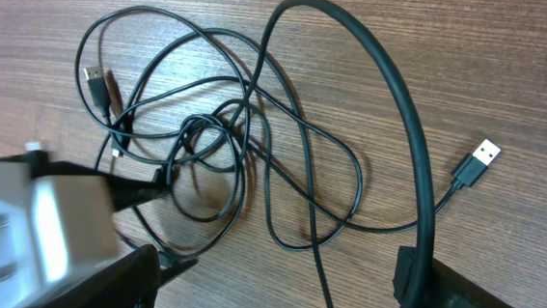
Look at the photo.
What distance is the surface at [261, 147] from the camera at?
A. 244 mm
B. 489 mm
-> A
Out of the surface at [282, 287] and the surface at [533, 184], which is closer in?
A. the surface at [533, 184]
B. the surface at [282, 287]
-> A
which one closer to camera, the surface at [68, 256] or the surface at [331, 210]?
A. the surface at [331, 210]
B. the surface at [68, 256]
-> B
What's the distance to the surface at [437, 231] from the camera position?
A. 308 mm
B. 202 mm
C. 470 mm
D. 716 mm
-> B
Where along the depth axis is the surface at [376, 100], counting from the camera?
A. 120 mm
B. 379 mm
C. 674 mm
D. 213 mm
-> D
